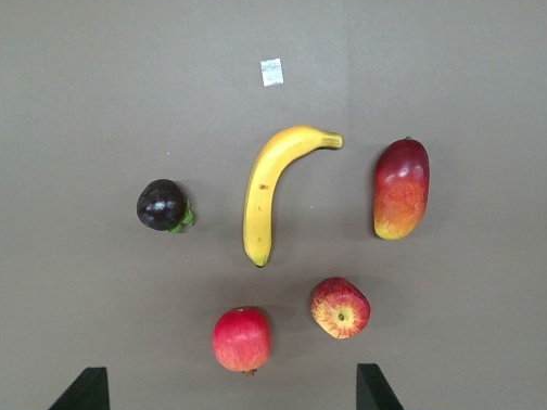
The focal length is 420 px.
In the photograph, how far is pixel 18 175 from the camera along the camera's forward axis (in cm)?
53.6

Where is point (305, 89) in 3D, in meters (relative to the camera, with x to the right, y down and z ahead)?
(0.039, -0.140, 0.517)

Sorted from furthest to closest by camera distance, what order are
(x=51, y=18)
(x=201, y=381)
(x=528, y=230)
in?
(x=201, y=381) > (x=528, y=230) > (x=51, y=18)

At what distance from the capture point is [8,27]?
505 mm

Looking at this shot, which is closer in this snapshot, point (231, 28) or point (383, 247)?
point (231, 28)

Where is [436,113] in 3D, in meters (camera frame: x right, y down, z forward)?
(0.199, -0.112, 0.521)

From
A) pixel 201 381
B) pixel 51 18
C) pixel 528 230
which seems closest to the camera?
pixel 51 18

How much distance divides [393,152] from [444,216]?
0.395 feet

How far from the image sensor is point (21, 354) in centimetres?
58.0

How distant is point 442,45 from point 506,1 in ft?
0.278

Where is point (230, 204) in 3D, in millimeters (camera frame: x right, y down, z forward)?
(-55, 0, 542)

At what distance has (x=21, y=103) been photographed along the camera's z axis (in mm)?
521

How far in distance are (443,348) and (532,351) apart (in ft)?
0.395

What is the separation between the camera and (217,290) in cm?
56.1

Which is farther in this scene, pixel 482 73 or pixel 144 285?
pixel 144 285

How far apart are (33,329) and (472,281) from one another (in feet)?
1.984

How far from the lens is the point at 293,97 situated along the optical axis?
0.518 metres

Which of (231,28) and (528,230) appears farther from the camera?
(528,230)

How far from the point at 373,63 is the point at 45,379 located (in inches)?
24.44

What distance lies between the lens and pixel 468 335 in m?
0.569

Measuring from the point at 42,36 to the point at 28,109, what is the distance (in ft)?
0.296

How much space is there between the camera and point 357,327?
502mm

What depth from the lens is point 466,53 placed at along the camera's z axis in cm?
50.9
